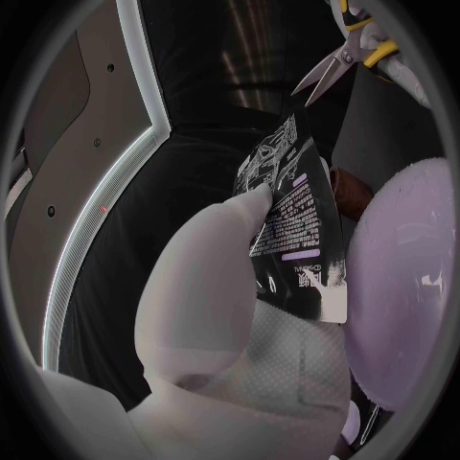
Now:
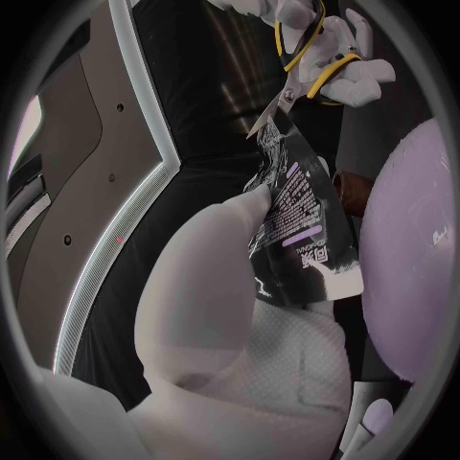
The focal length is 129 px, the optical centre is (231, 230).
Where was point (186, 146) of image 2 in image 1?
[178, 112]
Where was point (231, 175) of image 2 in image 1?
[223, 148]
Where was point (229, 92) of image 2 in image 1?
[230, 61]
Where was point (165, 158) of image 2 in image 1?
[154, 123]
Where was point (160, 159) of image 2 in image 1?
[149, 123]
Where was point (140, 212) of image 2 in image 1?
[126, 179]
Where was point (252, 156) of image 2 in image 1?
[247, 132]
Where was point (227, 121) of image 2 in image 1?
[225, 91]
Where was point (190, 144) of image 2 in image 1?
[182, 110]
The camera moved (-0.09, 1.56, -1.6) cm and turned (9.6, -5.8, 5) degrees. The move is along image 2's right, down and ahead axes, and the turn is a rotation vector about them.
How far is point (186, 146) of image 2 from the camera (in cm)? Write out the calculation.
Same point in image 1: (178, 112)
Lens distortion: too large to triangulate
Estimated depth ≈ 123.2 cm
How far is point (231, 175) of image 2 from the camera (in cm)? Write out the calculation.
Same point in image 1: (223, 148)
Lens distortion: too large to triangulate
Estimated depth ≈ 110.7 cm
